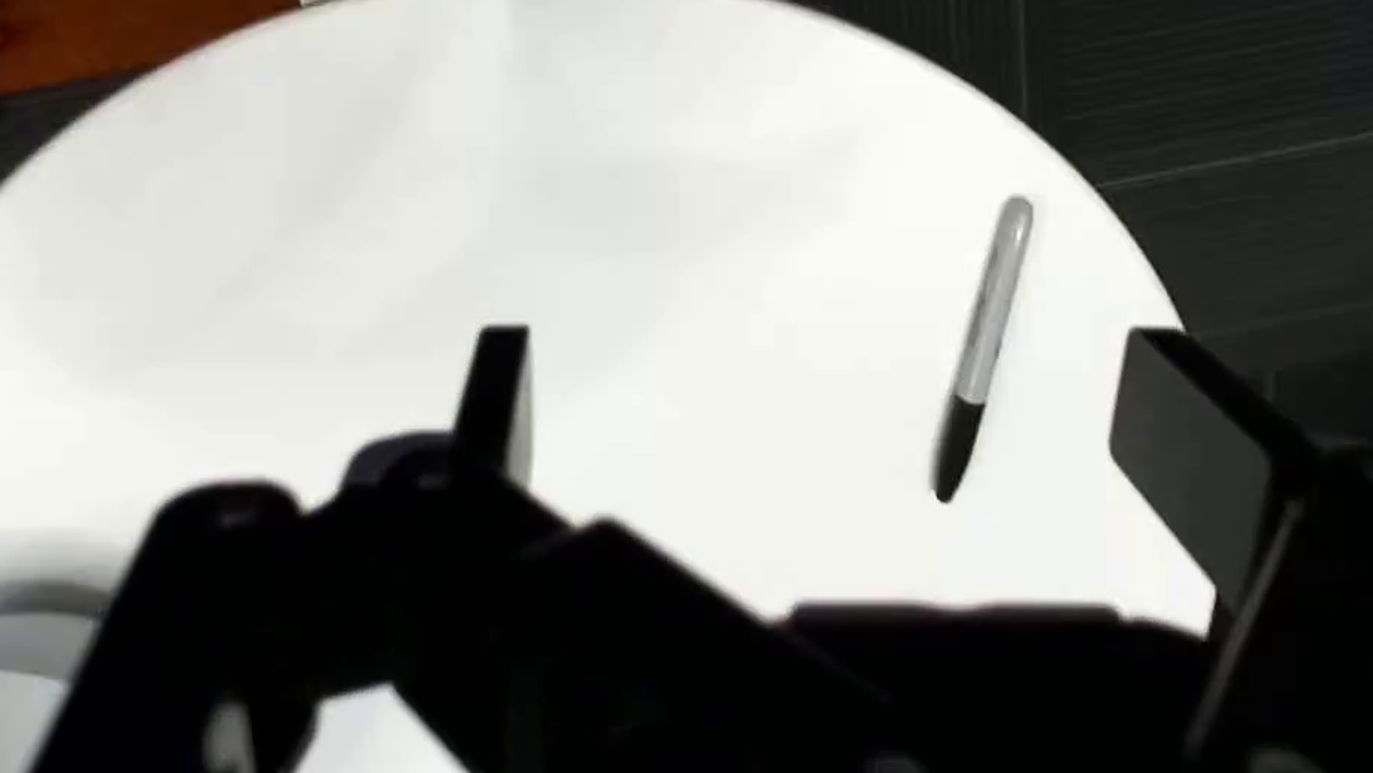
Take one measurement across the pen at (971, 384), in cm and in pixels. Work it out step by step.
Physical size ≈ 13.4 cm
Endpoints: (941, 502), (1020, 196)
Apparent size = √((1020 - 941)² + (502 - 196)²) = 316 px
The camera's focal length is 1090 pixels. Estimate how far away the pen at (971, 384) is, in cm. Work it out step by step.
Depth = focal length × physical size / apparent size = 1090 × 13.4 / 316 = 46.2 cm
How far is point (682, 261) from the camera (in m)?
0.424
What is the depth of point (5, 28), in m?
1.052
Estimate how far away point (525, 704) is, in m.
0.097
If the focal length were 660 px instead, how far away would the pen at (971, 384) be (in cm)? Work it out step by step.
Depth = focal length × physical size / apparent size = 660 × 13.4 / 316 = 28.0 cm
